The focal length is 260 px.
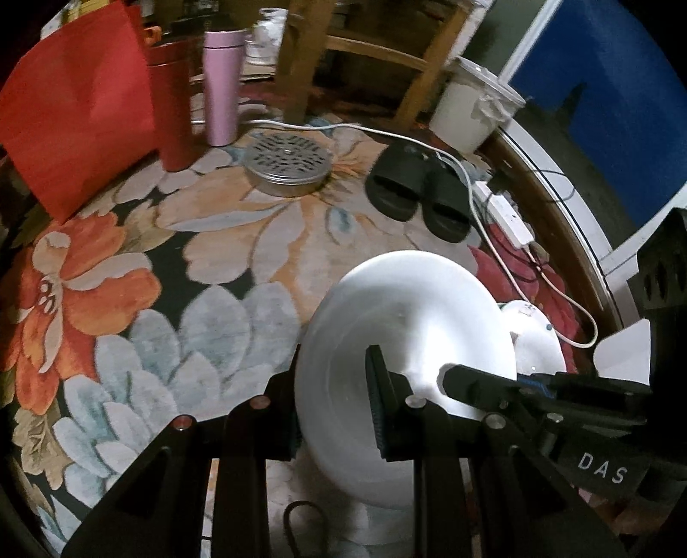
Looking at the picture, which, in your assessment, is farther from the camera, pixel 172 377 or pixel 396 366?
pixel 172 377

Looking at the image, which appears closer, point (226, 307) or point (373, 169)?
point (226, 307)

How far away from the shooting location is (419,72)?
41.7 cm

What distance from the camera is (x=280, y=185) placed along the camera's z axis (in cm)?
34.4

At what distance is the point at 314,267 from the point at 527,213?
2.090 feet

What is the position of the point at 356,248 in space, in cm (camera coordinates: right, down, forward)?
(1.9, -5.2, 35.8)

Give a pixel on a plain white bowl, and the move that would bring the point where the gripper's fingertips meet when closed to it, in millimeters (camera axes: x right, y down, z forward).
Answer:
[412, 326], offset (39, -13, 11)

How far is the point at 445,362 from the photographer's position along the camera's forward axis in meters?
0.14

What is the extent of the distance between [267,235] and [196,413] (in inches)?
9.06

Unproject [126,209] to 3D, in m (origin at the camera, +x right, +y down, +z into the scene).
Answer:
(-0.321, -0.115, 0.284)

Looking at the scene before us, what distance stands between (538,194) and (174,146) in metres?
0.83

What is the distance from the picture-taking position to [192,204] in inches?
12.57

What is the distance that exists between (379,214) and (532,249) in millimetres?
415

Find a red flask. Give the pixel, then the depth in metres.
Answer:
[172, 112], 0.250 metres

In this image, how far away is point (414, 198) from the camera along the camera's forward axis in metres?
0.41

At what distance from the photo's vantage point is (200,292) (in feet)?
0.89

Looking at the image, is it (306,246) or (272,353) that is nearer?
(272,353)

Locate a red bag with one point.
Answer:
[77, 129]

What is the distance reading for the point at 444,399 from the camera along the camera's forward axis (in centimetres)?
12.7

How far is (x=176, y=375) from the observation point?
8.83 inches

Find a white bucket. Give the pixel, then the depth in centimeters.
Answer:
(472,107), 49.8 centimeters
